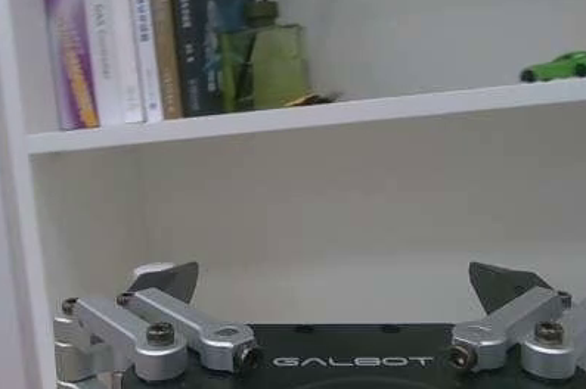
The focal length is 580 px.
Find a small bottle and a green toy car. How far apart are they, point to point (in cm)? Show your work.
Small bottle: pixel (264, 62), depth: about 61.8 cm
Green toy car: pixel (579, 65), depth: about 51.0 cm
Gap across the image: about 28.5 cm
Depth gap = 61.8 - 51.0 = 10.8 cm
Total distance = sqrt(gap across the image^2 + depth gap^2) = sqrt(28.5^2 + 10.8^2) = 30.5 cm
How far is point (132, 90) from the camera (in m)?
0.577
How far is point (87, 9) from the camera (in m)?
0.583
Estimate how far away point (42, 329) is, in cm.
55.2
